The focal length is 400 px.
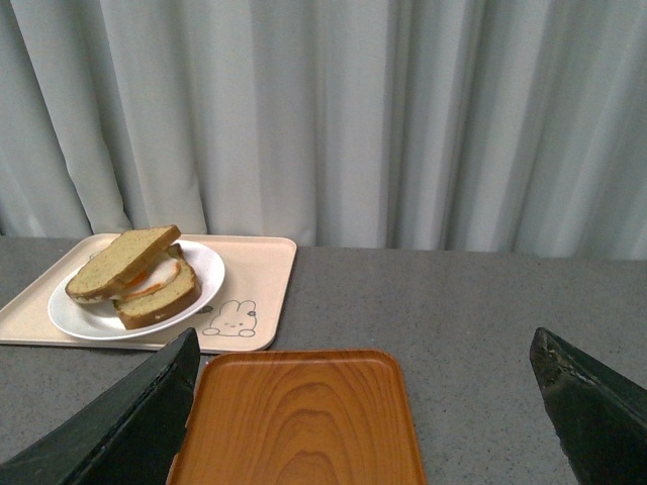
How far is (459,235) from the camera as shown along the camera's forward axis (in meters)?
0.705

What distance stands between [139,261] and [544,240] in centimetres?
64.0

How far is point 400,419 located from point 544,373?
1.105ft

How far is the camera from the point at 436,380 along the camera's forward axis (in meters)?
0.446

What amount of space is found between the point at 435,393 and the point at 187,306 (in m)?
0.311

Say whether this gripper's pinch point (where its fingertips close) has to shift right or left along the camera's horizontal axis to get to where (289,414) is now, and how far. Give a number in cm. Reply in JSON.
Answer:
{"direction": "left", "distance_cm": 4.3}

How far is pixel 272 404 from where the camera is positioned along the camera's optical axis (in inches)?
16.43

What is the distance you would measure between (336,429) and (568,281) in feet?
1.461

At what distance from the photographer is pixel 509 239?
0.695 meters

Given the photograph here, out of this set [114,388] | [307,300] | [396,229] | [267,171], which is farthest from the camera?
[396,229]

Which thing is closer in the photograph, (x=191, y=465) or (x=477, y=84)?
(x=191, y=465)

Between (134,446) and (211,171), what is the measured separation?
613 millimetres

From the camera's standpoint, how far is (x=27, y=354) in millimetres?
489

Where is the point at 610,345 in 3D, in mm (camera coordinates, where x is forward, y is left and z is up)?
(493, -354, -121)

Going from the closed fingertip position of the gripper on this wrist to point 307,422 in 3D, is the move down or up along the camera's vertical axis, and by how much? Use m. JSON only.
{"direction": "down", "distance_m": 0.152}

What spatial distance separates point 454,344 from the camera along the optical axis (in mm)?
495

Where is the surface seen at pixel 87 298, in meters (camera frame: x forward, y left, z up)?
(0.492, 0.291, -0.063)

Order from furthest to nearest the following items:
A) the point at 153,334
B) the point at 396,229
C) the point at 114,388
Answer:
the point at 396,229, the point at 153,334, the point at 114,388

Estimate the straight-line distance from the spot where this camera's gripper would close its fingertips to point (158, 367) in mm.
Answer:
46

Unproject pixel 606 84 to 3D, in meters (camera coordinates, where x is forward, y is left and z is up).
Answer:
(0.547, -0.387, 0.224)

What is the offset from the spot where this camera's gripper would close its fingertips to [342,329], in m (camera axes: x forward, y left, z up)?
(0.420, -0.016, -0.084)

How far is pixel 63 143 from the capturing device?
60.7 cm

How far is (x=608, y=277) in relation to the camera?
0.622 meters

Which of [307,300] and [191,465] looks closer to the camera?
[191,465]

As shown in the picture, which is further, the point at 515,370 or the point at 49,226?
the point at 49,226

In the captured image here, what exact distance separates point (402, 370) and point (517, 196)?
1.214ft

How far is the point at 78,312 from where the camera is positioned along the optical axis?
0.537m
